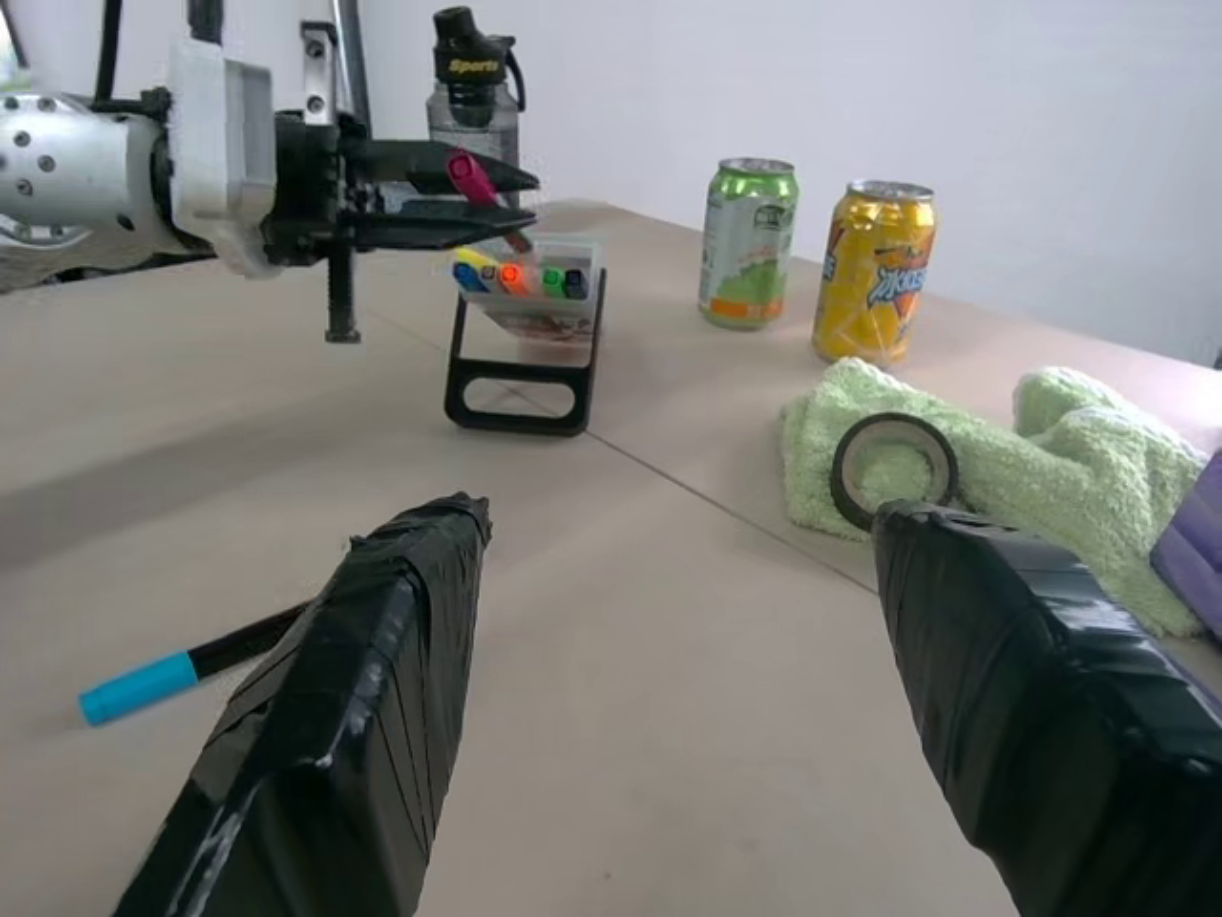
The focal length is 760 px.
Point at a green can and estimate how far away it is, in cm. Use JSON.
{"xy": [753, 191], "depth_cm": 48.9}
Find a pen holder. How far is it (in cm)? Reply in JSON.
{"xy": [545, 295], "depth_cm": 37.2}
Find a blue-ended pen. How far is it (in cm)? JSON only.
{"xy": [159, 679], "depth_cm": 23.7}
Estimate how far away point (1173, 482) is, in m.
0.295
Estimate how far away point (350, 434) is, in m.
0.391
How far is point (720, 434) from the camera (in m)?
0.401
